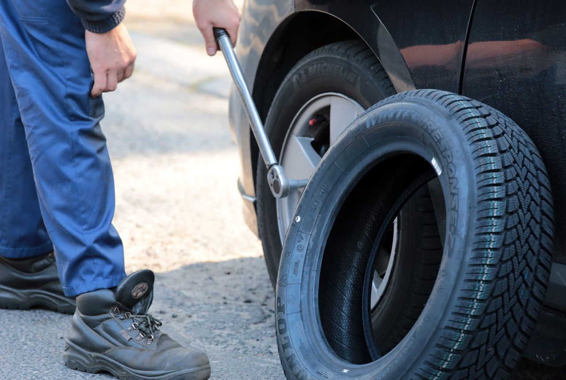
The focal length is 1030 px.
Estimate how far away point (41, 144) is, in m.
2.048
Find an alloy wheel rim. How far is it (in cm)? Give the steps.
Location: (309, 157)
Edges: (304, 104), (372, 307)
Apparent span = sqrt((372 - 304)^2 + (307 - 104)^2) = 214 px
Real span: about 46.5 cm
Distance from the camera = focal length * real span / apparent span = 1030 * 46.5 / 214 = 223.8 cm
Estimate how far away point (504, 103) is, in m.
1.762
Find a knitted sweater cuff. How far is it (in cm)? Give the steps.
Location: (105, 22)
Edges: (85, 28), (125, 15)
Apparent span = sqrt((125 - 85)^2 + (28 - 15)^2) = 42 px
Real span: about 8.2 cm
Distance from the camera = focal length * real span / apparent span = 1030 * 8.2 / 42 = 201.1 cm
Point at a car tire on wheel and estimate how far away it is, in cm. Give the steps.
Location: (303, 103)
Edges: (269, 276), (356, 40)
Apparent span = sqrt((356 - 269)^2 + (276 - 40)^2) = 252 px
Real span: about 53.8 cm
Distance from the camera = focal length * real span / apparent span = 1030 * 53.8 / 252 = 219.9 cm
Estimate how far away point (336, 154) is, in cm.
188.2
